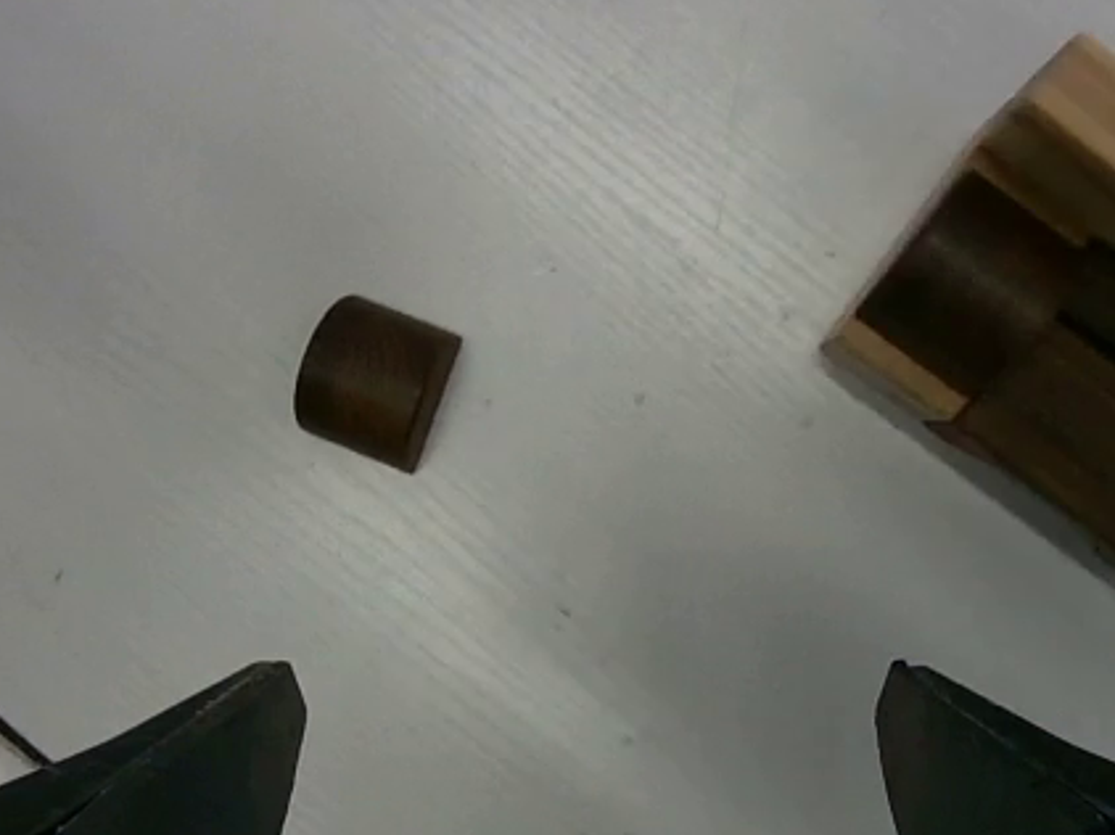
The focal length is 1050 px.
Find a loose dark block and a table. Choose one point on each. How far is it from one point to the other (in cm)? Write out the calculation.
Loose dark block: at (376, 387), depth ≈ 23.5 cm
Table: at (619, 151), depth ≈ 24.0 cm
Gap in the image plane ≈ 7.8 cm
Depth gap = 24.0 − 23.5 = 0.5 cm
Straight-line distance = √(gap in the image plane² + depth gap²) = √(7.8² + 0.5²) = 7.8 cm
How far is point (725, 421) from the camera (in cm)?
24.5
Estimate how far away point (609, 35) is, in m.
0.237
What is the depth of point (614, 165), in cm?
24.1
